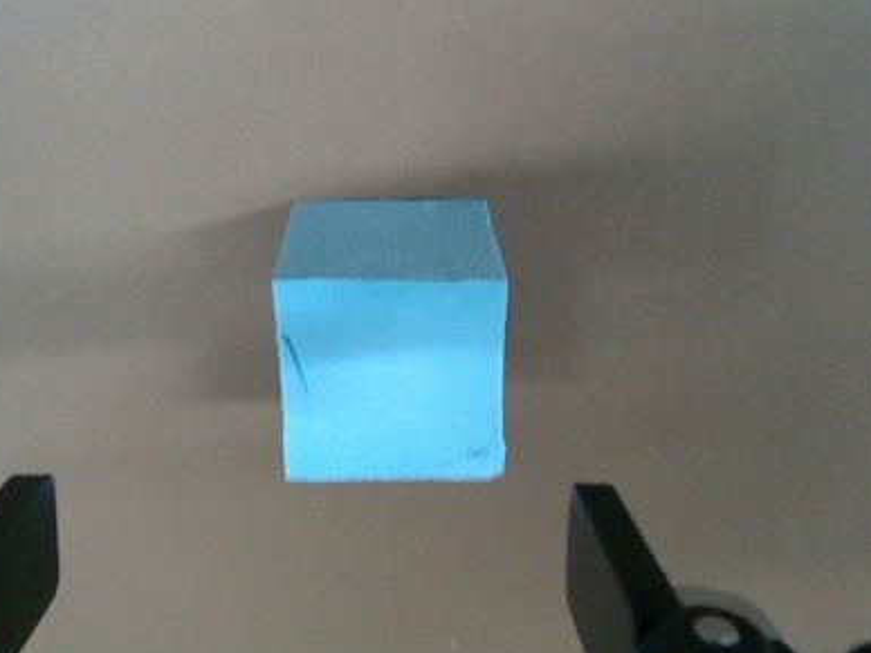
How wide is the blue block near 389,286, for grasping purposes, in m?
roughly 0.055 m
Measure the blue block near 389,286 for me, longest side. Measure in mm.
roughly 79 mm
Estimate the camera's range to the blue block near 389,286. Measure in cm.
roughly 20.9 cm
